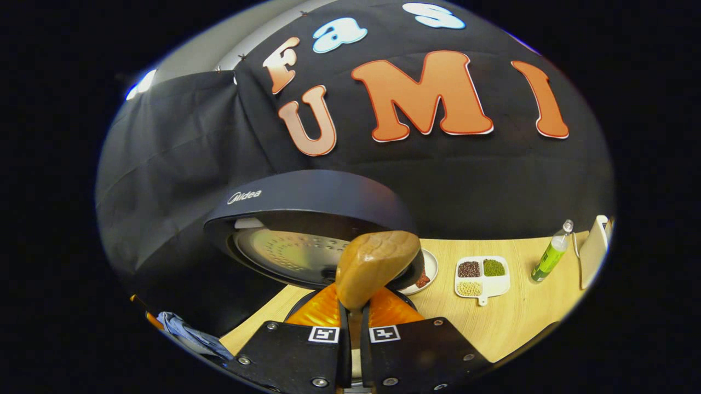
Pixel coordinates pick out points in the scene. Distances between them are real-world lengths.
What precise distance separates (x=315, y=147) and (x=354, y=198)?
61.0 cm

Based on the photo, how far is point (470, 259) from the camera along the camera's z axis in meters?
0.392

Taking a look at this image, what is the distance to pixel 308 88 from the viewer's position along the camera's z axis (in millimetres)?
498

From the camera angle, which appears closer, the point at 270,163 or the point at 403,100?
the point at 403,100

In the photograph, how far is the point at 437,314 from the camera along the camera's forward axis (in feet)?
0.926

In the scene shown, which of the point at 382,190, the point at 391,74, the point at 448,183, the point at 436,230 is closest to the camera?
the point at 382,190

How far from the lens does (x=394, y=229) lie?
9.1cm

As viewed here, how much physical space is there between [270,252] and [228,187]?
0.763m

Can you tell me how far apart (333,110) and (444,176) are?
42.9 cm

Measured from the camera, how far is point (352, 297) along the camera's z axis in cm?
8.9

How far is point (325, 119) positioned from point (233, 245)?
547mm

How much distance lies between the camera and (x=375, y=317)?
0.265 feet

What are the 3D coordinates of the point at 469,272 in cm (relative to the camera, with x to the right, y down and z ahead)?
(30.9, 21.6, 34.9)

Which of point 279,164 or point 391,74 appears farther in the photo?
point 279,164

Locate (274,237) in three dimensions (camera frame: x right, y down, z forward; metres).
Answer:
(-0.073, 0.040, 0.149)

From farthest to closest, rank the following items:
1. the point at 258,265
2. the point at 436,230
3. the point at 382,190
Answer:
the point at 436,230, the point at 258,265, the point at 382,190

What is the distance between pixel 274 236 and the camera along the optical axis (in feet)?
0.482

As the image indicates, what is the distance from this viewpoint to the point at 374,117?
47.2cm

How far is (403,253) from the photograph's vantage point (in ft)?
0.264

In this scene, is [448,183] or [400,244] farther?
[448,183]

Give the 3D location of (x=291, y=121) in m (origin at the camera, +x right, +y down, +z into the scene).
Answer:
(-0.254, -0.370, 0.629)

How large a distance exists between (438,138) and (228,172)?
910 millimetres

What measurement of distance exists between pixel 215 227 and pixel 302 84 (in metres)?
0.650
